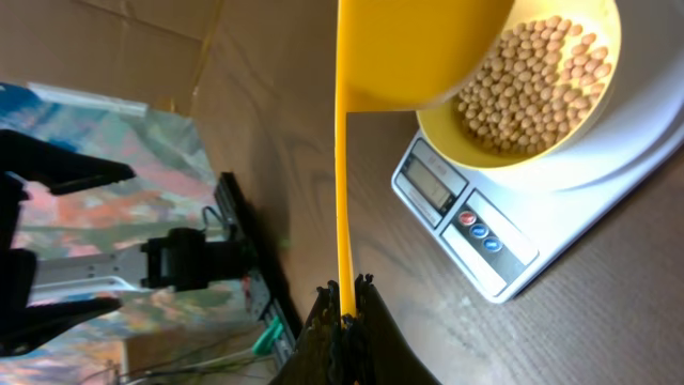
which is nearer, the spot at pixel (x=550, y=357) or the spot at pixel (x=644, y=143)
the spot at pixel (x=644, y=143)

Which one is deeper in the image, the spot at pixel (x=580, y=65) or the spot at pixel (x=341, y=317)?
the spot at pixel (x=580, y=65)

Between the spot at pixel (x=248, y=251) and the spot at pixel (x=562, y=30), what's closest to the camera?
the spot at pixel (x=562, y=30)

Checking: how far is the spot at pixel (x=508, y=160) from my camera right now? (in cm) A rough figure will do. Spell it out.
twenty-two centimetres

